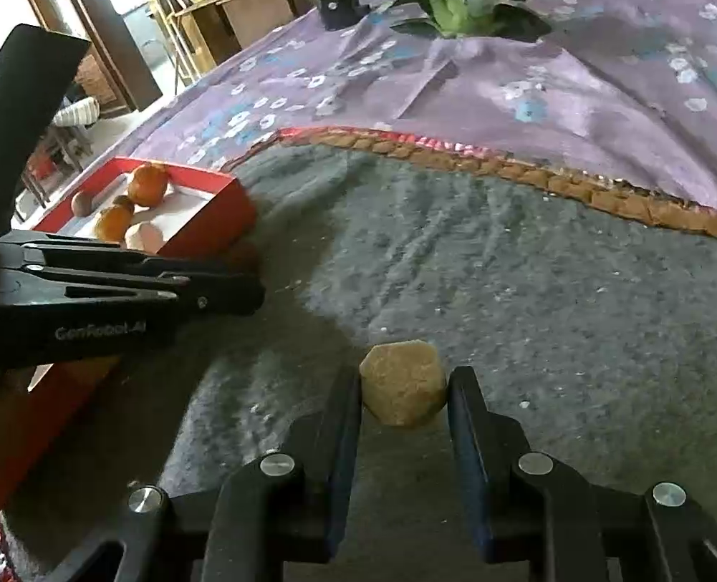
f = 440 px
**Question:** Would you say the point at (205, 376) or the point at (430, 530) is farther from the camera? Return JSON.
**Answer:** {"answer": "point at (205, 376)"}

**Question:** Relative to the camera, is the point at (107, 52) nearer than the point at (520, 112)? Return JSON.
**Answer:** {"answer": false}

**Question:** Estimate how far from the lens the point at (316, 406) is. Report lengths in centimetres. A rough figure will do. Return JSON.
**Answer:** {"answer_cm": 18}

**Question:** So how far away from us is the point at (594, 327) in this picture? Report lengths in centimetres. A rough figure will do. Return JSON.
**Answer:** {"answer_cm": 16}

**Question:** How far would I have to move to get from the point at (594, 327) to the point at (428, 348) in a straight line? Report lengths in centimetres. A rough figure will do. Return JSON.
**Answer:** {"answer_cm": 8}

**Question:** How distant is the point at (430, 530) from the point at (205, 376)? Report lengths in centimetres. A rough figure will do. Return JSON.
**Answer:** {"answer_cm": 12}

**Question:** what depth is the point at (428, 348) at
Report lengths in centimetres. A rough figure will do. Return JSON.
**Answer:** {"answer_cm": 12}

